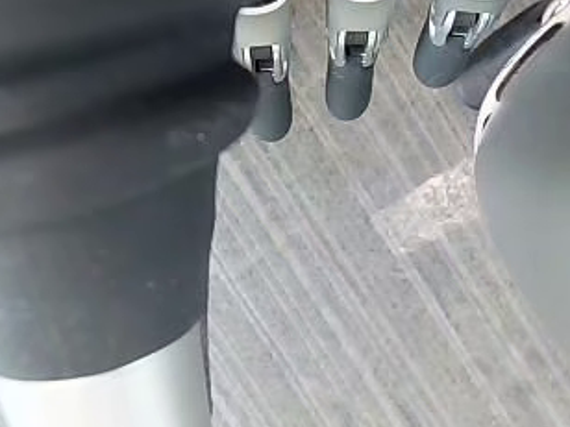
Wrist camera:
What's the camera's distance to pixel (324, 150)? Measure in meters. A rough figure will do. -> 0.66 m
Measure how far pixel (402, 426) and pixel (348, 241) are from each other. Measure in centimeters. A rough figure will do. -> 23 cm
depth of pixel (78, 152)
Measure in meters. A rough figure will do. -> 0.05 m
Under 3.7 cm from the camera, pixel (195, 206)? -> No
